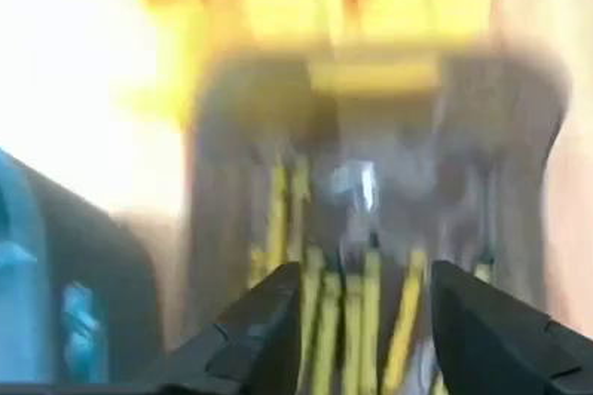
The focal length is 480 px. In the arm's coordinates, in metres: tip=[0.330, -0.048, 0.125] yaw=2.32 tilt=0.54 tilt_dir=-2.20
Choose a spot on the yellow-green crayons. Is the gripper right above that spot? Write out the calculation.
Yellow-green crayons: at (400, 340)
Where the gripper would land: (377, 290)
Gap right in the picture ≈ 0.011 m
Gap up in the picture ≈ -0.024 m
Picture right, in the arm's axes = (cos(yaw), sin(yaw)) = (cos(2.32), sin(2.32)) = (-0.681, 0.732)
Picture up, in the arm's axes = (-sin(yaw), cos(yaw)) = (-0.732, -0.681)
Move = gap right × picture right + gap up × picture up = 0.011 × (-0.681, 0.732) + (-0.024) × (-0.732, -0.681) = (0.010, 0.024) m
New position = tip + move = (0.330, -0.048) + (0.010, 0.024) = (0.340, -0.024) m
Length of the move = √(0.010² + 0.024²) = 0.026 m
Lined up (within 0.02 m)? 0.026 ≥ 0.02, so no
